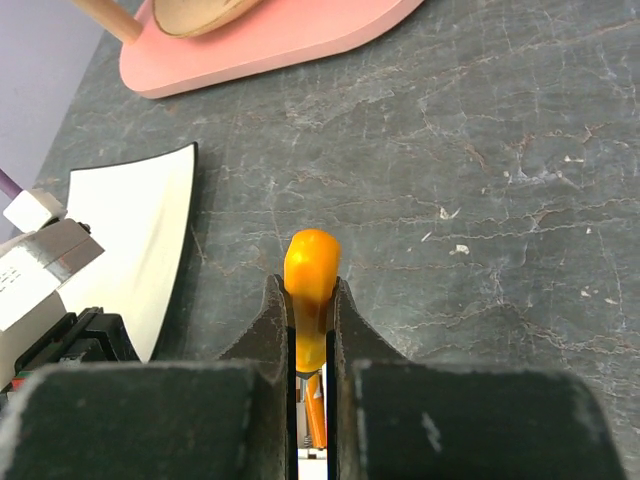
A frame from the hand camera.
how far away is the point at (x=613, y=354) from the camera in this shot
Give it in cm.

18.0 cm

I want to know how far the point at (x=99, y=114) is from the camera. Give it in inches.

20.3 in

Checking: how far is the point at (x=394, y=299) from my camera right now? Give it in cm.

24.1 cm

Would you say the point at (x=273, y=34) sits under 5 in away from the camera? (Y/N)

N

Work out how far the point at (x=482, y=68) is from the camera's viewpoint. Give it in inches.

10.1 in

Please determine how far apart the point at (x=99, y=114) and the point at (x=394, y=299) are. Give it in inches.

19.0 in

